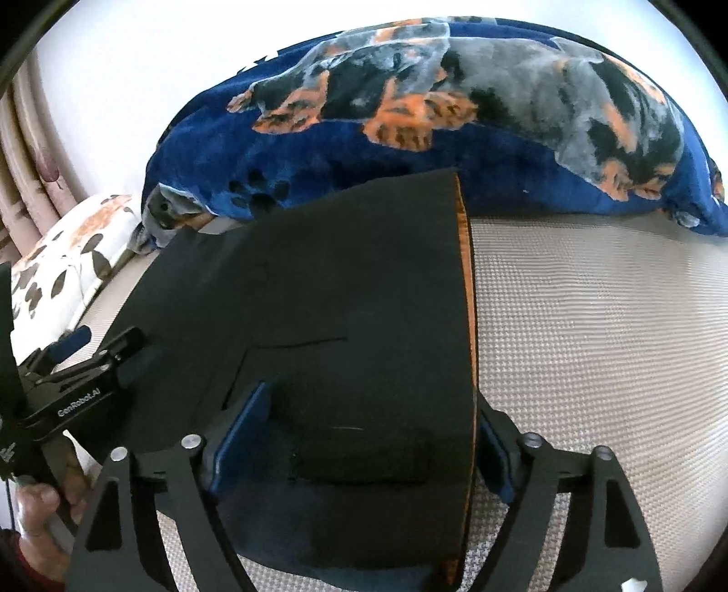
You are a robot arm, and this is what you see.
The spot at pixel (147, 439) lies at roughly 0.115 m from the camera.
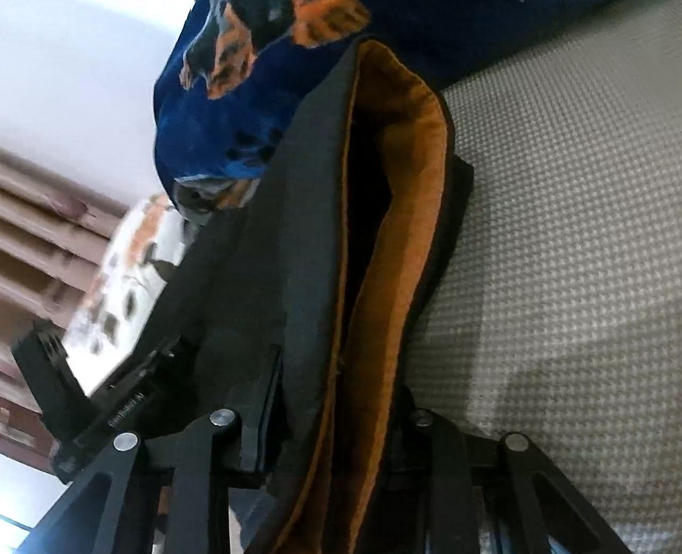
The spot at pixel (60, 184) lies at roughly 0.742 m from the camera.
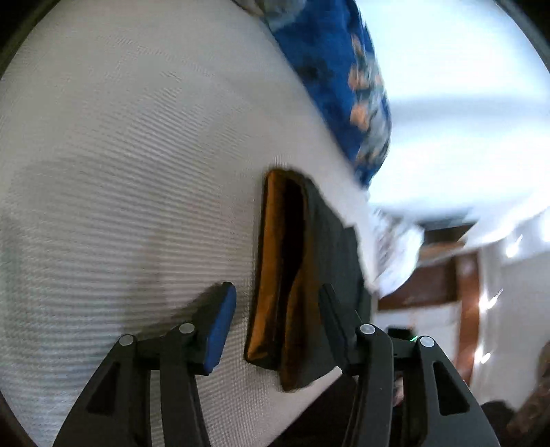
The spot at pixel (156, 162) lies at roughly 0.097 m from the camera.
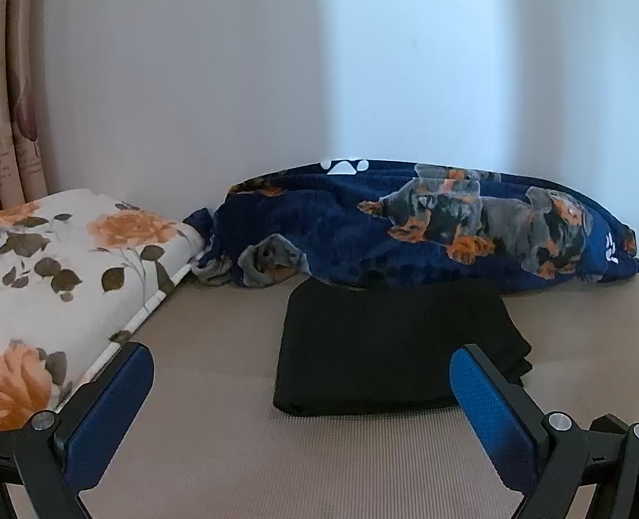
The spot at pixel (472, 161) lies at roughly 0.616 m from the camera.
